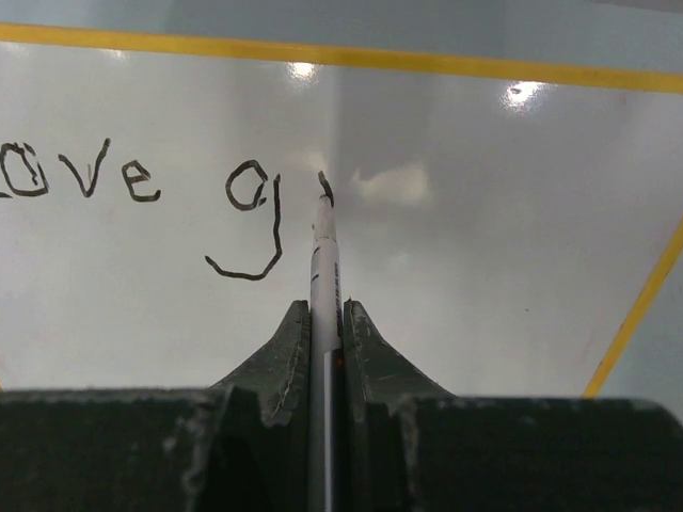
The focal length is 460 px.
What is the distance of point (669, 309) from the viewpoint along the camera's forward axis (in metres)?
0.356

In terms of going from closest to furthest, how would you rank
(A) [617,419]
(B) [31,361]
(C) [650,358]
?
(A) [617,419]
(B) [31,361]
(C) [650,358]

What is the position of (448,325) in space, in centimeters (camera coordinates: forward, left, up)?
(22.5, -5.2, -3.4)

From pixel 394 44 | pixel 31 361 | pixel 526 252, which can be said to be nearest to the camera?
pixel 526 252

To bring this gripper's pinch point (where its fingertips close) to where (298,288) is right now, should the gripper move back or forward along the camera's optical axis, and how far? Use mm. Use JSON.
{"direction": "forward", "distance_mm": 68}

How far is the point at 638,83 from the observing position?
158 millimetres

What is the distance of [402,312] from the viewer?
222 mm

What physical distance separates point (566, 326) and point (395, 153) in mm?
121

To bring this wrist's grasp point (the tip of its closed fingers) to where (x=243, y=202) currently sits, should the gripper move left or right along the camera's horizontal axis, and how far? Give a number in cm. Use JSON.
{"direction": "left", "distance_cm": 3.8}

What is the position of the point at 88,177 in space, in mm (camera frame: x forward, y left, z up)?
(191, 107, 33)

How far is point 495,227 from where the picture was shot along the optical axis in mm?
193

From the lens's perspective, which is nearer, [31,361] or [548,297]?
[548,297]

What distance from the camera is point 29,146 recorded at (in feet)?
0.607

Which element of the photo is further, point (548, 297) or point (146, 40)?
point (548, 297)

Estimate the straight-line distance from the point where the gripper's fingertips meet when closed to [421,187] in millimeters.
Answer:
68

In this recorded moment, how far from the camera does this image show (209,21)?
1.388 feet

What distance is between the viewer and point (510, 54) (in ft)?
1.335

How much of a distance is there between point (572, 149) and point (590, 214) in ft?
0.102

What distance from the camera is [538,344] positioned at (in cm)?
22.7

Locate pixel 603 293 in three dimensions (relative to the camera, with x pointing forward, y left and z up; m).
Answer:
(0.208, -0.118, -0.017)

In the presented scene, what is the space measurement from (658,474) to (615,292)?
8.00 inches

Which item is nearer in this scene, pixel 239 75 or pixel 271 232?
pixel 239 75

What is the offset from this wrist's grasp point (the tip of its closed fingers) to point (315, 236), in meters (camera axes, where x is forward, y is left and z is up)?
(0.027, 0.006, 0.025)

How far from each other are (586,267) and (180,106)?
0.592 feet

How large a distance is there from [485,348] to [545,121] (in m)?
0.115

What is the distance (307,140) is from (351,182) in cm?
2.4

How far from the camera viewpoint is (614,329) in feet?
0.717
